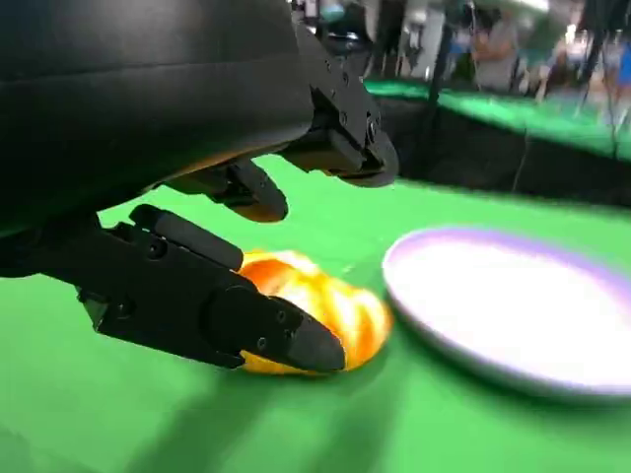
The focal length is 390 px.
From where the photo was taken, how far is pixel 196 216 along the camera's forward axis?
403 millimetres

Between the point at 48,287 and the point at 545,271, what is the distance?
1.257 ft

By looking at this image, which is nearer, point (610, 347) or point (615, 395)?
point (615, 395)

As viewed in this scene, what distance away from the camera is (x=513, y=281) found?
1.049ft

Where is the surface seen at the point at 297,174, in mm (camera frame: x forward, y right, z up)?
(595, -36, 97)

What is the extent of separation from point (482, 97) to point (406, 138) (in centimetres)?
24.7

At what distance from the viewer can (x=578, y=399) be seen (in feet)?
0.63

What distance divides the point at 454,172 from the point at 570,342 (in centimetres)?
75.5

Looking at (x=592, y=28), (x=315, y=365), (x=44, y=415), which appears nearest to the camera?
(x=315, y=365)

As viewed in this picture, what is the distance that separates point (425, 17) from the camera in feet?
4.87

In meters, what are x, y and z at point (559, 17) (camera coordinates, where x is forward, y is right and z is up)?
(1.354, 0.842, 0.783)

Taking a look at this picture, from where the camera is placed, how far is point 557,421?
19.2cm

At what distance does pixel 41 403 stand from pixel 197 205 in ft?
0.93

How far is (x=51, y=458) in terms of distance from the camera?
15.1cm

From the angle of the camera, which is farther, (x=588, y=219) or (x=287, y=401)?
(x=588, y=219)

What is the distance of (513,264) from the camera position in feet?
1.11

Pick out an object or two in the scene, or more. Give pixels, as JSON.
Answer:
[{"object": "bread", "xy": [315, 308]}]

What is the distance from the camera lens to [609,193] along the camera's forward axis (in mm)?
872
